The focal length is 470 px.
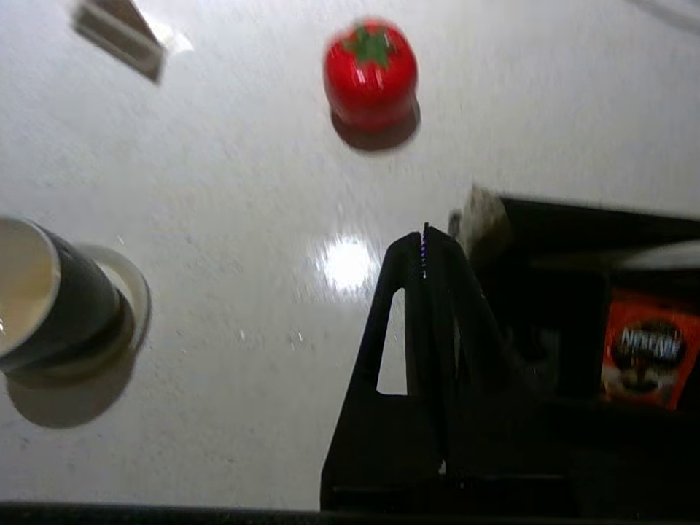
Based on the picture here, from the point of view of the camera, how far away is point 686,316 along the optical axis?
0.912 feet

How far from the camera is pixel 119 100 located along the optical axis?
43.4 cm

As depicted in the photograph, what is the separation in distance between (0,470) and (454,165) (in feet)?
1.339

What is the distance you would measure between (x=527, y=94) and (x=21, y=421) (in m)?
0.481

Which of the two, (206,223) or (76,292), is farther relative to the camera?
(206,223)

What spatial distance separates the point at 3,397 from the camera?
36.1cm

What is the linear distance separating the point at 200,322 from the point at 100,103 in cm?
23.0

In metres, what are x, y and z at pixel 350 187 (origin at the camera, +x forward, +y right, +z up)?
(0.392, 0.001, 0.063)

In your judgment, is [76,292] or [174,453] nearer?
[76,292]

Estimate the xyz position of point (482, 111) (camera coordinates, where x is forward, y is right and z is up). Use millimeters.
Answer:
(404, 117, 133)

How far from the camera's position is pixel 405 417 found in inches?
3.13

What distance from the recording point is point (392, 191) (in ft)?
1.270

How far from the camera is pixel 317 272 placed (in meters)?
0.371

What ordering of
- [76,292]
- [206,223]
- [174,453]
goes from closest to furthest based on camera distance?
[76,292] < [174,453] < [206,223]

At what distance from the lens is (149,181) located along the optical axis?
40.7 centimetres

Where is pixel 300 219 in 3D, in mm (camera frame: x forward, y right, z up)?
(386, -39, 35)

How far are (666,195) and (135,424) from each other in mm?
452

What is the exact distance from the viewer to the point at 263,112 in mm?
420

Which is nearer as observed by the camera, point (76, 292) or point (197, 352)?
point (76, 292)

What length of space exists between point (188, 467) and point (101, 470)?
61mm

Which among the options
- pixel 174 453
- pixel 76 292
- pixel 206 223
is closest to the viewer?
pixel 76 292

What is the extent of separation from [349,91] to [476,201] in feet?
0.479

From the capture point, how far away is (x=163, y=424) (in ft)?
1.132
